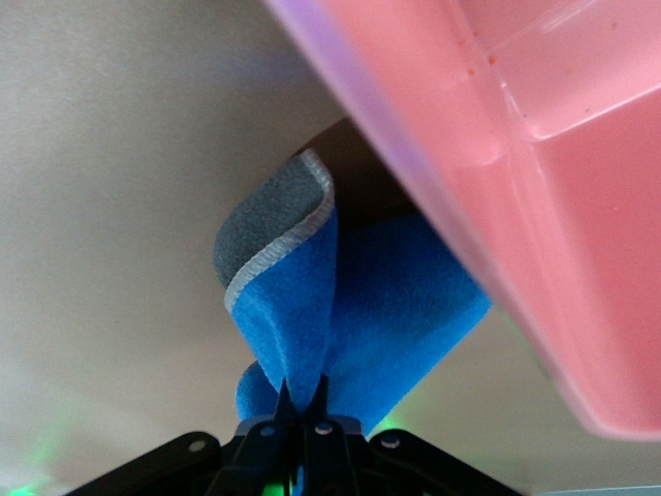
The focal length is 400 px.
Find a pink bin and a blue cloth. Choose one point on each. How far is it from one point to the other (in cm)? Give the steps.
Pink bin: pixel (512, 111), depth ≈ 13.6 cm
Blue cloth: pixel (364, 307), depth ≈ 15.2 cm
Difference in the image plane ≈ 8.5 cm
Depth difference = 15.2 − 13.6 = 1.6 cm
Total distance = √(difference in the image plane² + depth difference²) = √(8.5² + 1.6²) = 8.6 cm
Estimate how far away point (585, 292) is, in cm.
10.8
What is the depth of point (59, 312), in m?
0.27
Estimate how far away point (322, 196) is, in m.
0.15
